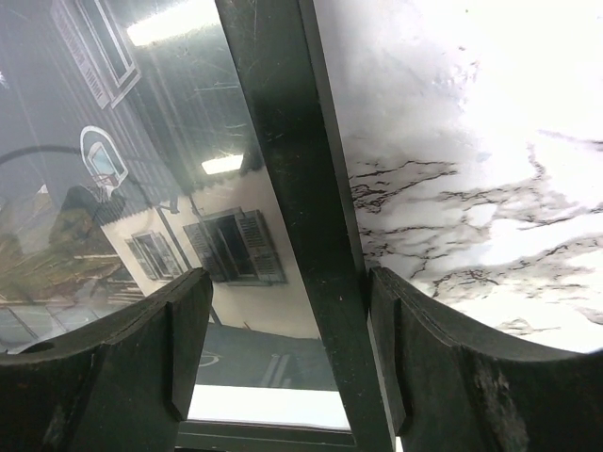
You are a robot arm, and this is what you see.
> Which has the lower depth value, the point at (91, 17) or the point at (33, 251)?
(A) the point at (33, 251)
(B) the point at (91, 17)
B
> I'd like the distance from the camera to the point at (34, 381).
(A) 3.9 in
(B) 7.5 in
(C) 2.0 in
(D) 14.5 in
C
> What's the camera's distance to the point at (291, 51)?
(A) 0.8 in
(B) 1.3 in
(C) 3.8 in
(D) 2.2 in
C
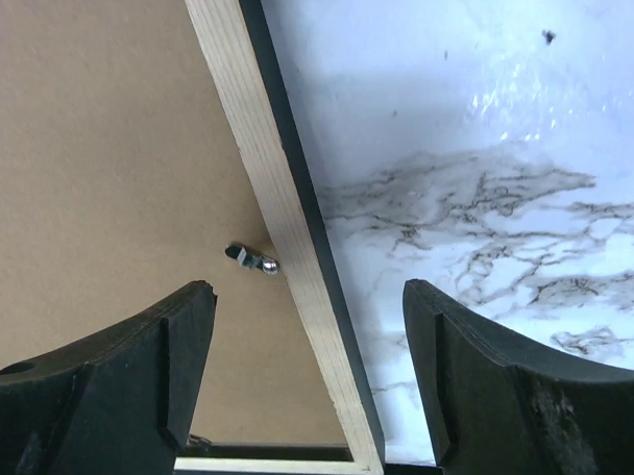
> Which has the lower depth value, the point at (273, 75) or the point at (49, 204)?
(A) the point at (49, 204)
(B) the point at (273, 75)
B
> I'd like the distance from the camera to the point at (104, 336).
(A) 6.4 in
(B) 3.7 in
B
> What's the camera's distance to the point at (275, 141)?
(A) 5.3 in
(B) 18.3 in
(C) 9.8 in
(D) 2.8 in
A
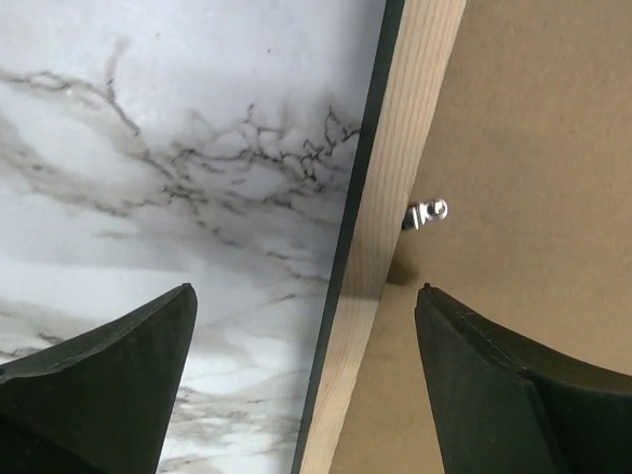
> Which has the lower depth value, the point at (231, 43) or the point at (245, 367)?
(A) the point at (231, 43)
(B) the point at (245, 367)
A
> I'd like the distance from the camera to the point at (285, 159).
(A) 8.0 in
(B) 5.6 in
B
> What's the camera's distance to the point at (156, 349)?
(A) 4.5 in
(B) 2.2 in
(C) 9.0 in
A
